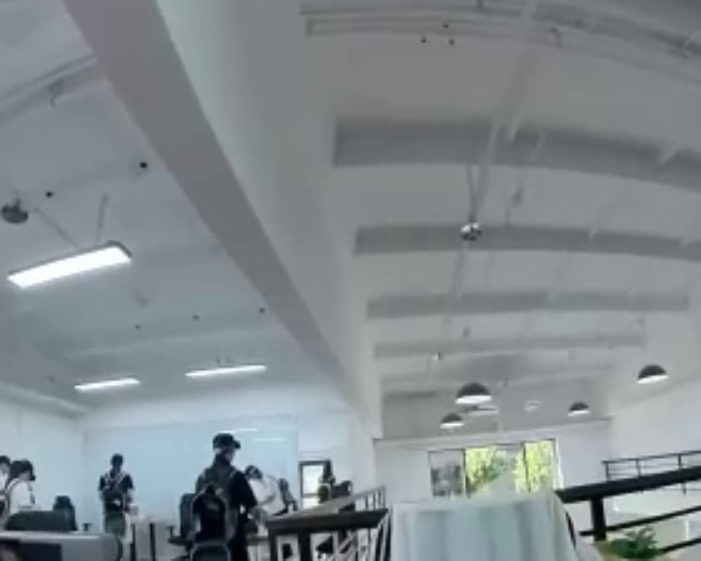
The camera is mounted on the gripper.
**Question:** I want to know how far the garment seen at <474, 549> is from the camera. I need it in m. Answer in JSON.
**Answer:** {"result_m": 0.45}

**Question:** If I drew a straight line from the garment seen at <474, 549> to point <642, 239>, how long would it be? I need it in m. Answer in JSON.
**Answer:** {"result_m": 4.93}

**Question:** Quick sanity check: point <622, 274> more than 7 meters out from the camera? Answer in JSON.
**Answer:** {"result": false}

**Question:** Who's closer to the camera, point <554, 96> or point <419, 457>? Answer in JSON.
**Answer:** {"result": "point <554, 96>"}

**Question:** Where along the depth axis is point <341, 449>, counting from the camera? I need it in m. Answer in JSON.
**Answer:** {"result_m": 5.42}

